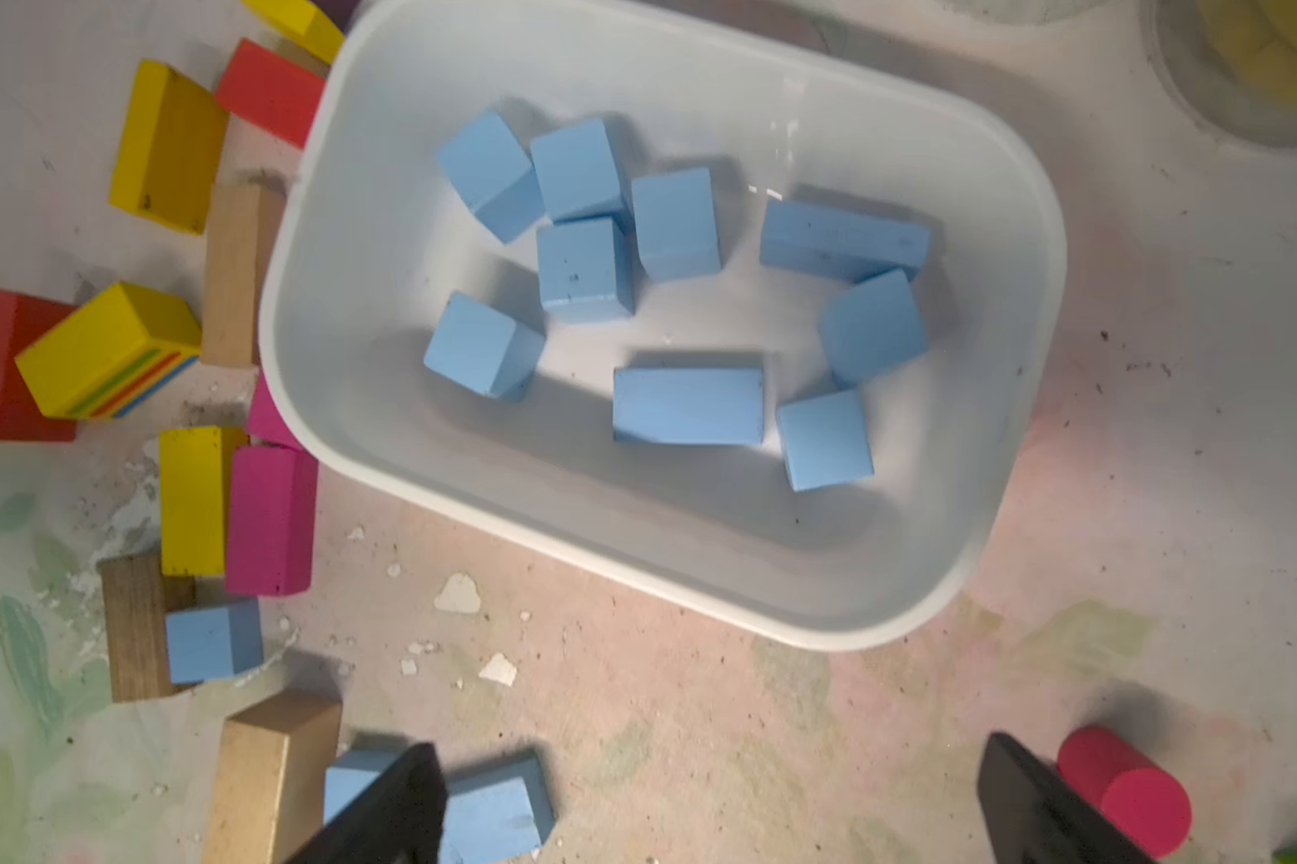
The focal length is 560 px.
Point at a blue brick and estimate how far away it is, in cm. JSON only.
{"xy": [870, 327], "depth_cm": 20.4}
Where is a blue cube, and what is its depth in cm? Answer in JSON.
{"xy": [487, 348], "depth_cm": 21.8}
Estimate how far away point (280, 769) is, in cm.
22.5
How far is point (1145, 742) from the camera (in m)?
0.223
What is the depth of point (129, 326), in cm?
23.5
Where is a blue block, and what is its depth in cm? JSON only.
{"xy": [820, 240], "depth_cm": 20.8}
